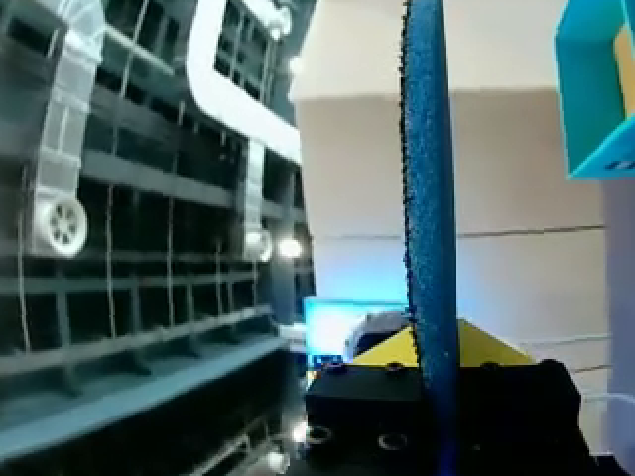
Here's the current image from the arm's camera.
Q: In this picture, how far from the camera is the insole at (427,197)? Tell me briefly.
A: The insole at (427,197) is at a depth of 0.08m.
Q: What's the distance from my viewpoint to the spot at (286,286)? Answer in a sentence.
A: From the viewpoint of this photo, the spot at (286,286) is 7.24m away.
Q: Is the spot at (239,334) nearer to the camera than the spot at (395,207), or the other way round? Answer in a sentence.
A: Between the spot at (395,207) and the spot at (239,334), the one more in the foreground is the spot at (395,207).
Q: Distance of the spot at (124,371) from the lens? Answer in a sentence.
A: The spot at (124,371) has a depth from the camera of 5.15m.
Q: Guess how far the spot at (270,266) is from the lens. Answer in a sentence.
A: The spot at (270,266) has a depth from the camera of 7.28m.
